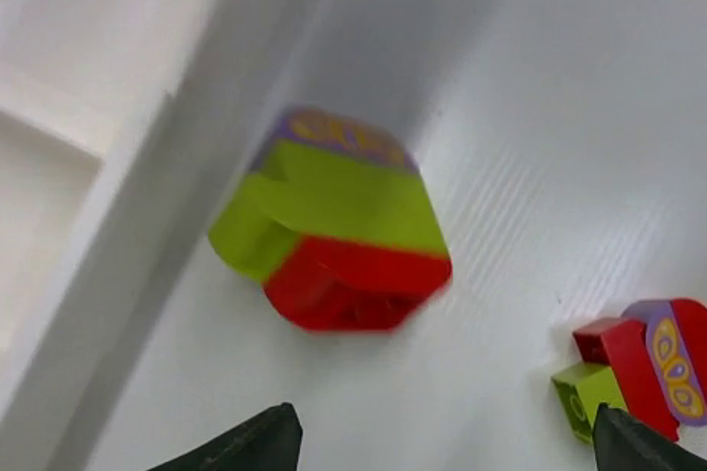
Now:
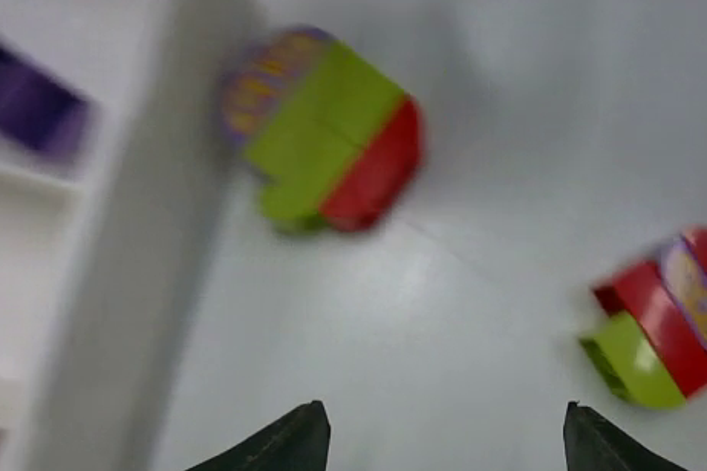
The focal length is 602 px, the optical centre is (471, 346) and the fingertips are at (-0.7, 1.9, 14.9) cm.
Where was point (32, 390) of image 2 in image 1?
[19, 364]
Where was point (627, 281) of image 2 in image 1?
[612, 334]
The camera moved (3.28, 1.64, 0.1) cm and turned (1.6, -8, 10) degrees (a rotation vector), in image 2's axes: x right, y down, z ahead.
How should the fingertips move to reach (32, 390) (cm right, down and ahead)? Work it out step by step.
In image 1: (19, 364)
Lens distortion: small
With the camera's turn undone = (19, 364) rotated by (-1.6, 8, -10) degrees = (148, 443)
Disparity in x = 148 − 32 = 116 px
Pixels from centre = 148 − 471 = -323 px
Depth = (focal length × move right − pixels from centre × move ahead) / disparity = (602 × 3.28 − (-323) × 0.1) / 116 = (1974.56 − (-32.3)) / 116 = 2006.86 / 116 = 17.3 cm
Right of the camera ≈ -12.8 cm
Down from the camera ≈ 1.3 cm
Offset = (right, down, depth) − fingertips = (-12.8, 1.3, 17.3) − (-0.7, 1.9, 14.9) = (-12.1, -0.6, 2.4) cm
Between the fingers? no
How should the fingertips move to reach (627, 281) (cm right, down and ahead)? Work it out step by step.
In image 1: (612, 334)
Lens distortion: small
With the camera's turn undone = (612, 334) rotated by (-1.6, 8, -10) degrees = (701, 318)
Disparity in x = 701 − 627 = 74 px
Pixels from centre = 701 − 471 = 230 px
Depth = (focal length × move right − pixels from centre × move ahead) / disparity = (602 × 3.28 − 230 × 0.1) / 74 = (1974.56 − 23) / 74 = 1951.56 / 74 = 26.4 cm
Right of the camera = (x − centre x) × depth / focal length = (627 − 471) × 26.4 / 602 = 6.8 cm
Down from the camera = (y − centre y) × depth / focal length = (281 − 346) × 26.4 / 602 = -2.9 cm
Offset = (right, down, depth) − fingertips = (6.8, -2.9, 26.4) − (-0.7, 1.9, 14.9) = (7.5, -4.8, 11.5) cm
Between the fingers? no
